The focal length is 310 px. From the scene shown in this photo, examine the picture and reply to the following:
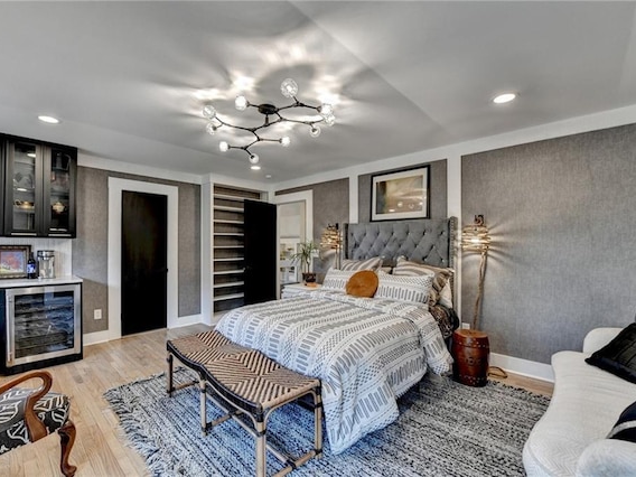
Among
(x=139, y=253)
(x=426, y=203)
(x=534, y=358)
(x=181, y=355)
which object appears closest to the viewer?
(x=181, y=355)

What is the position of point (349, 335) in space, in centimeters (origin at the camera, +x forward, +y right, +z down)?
(216, 23, 68)

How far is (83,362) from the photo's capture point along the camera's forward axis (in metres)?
3.49

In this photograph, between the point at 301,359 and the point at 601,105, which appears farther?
the point at 601,105

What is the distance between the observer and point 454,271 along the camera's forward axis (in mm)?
3458

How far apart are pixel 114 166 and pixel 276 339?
3652 millimetres

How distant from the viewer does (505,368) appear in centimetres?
313

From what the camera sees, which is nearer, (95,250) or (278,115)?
(278,115)

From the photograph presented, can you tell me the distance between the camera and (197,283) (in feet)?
17.1

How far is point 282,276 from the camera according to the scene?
278 inches

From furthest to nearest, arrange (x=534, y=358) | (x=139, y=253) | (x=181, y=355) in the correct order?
(x=139, y=253)
(x=534, y=358)
(x=181, y=355)

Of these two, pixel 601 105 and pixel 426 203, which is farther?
pixel 426 203

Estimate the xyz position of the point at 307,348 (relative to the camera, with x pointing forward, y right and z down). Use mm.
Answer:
(2105, -71, 753)

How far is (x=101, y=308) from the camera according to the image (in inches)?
166

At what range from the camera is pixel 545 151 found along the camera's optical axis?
2.92 m

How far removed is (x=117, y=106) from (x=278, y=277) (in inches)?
152

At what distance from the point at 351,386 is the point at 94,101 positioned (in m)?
2.88

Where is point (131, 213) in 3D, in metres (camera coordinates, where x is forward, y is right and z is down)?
(4.52, -2.69, -0.36)

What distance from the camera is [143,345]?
406 centimetres

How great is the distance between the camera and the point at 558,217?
9.32 ft

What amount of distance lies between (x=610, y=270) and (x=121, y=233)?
559 centimetres

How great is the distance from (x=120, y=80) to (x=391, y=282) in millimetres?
2830

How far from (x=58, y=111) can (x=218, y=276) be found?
3.41 meters
